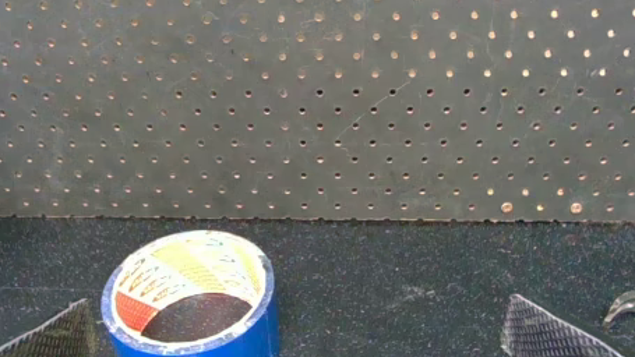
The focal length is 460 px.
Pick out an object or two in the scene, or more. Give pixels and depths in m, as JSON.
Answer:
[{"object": "tape roll", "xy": [190, 320], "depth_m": 0.287}, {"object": "pegboard", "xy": [302, 76], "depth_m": 0.323}]

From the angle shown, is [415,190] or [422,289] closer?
[422,289]

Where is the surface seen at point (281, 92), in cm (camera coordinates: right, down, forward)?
(-2.7, -6.2, 32.9)

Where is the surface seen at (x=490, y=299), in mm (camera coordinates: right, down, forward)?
(111, 77, 299)

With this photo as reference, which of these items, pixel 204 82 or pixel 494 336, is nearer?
pixel 494 336

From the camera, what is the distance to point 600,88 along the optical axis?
1.053 ft

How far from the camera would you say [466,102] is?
1.073ft

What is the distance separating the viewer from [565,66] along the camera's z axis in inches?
12.43

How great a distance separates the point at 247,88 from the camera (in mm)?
329

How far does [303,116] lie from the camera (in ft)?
1.100

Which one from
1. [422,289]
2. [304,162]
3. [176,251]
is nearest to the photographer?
[176,251]

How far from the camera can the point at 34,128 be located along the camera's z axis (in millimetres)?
348

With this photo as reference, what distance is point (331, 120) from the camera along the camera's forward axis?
33.6 centimetres

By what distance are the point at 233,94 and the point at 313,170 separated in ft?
0.273

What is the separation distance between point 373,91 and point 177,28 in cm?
14.5

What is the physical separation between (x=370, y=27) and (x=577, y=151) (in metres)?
0.176

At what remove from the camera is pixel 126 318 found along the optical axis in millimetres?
249

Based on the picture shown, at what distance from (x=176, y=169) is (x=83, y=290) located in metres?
0.109
